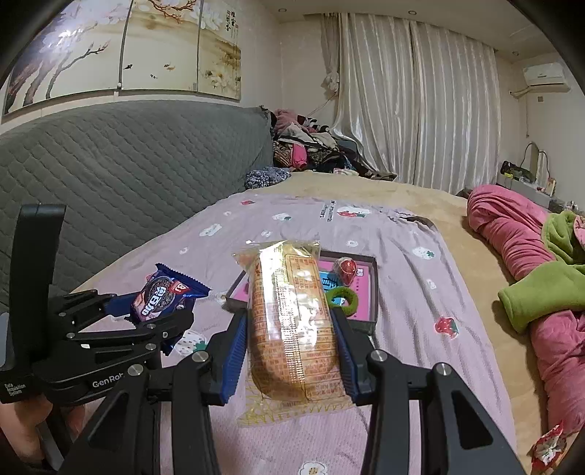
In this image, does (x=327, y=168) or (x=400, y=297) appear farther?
(x=327, y=168)

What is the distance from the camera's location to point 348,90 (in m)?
2.022

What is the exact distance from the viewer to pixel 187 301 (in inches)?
6.83

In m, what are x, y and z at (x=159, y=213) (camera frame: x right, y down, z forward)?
(-0.532, -0.170, 0.795)

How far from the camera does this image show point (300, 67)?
2.081 meters

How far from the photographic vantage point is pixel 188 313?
169mm

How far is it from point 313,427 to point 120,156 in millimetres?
935

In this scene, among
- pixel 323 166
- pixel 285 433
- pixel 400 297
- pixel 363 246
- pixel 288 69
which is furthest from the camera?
pixel 288 69

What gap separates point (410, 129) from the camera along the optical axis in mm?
2043

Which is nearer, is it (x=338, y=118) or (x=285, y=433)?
(x=285, y=433)

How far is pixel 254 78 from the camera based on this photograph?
1.673 metres

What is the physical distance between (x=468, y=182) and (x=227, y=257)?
300.8cm

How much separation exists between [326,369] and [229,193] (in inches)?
50.83

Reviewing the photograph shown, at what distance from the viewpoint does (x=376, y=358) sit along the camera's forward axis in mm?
70

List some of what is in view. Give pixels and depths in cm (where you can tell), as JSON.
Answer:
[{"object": "red-patterned wrapper", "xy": [548, 446]}, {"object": "clear-wrapped yellow cake packet", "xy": [293, 322]}, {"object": "grey quilted headboard", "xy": [110, 175], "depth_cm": 55.3}]

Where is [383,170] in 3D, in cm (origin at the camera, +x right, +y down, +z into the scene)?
(110.2, -100.6, 237.1)

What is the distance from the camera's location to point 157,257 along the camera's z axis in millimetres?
599

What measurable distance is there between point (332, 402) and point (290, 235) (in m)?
0.643
